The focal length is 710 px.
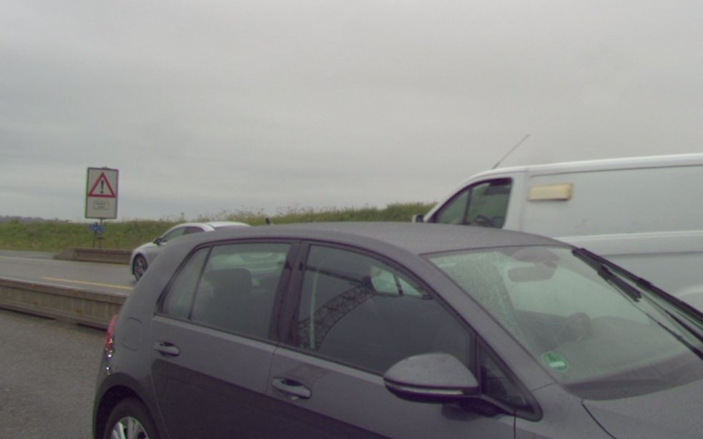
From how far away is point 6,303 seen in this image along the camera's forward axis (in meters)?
12.3

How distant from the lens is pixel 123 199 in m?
30.1

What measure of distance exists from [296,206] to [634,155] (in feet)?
105

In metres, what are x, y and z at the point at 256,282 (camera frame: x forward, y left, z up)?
(4.55, 0.59, -0.38)

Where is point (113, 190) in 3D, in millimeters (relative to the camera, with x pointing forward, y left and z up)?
(30107, 9720, 1187)

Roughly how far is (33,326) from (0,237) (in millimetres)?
47184

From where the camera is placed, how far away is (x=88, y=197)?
29.5 metres

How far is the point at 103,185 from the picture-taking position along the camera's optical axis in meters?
29.9

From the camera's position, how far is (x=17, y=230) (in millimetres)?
53398

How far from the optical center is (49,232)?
5009cm

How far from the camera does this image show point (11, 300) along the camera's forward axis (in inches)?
484

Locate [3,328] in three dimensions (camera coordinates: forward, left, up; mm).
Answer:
(10485, 4887, -1489)

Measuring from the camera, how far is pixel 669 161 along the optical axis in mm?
5279

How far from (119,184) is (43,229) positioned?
70.2ft

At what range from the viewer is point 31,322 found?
11.2m
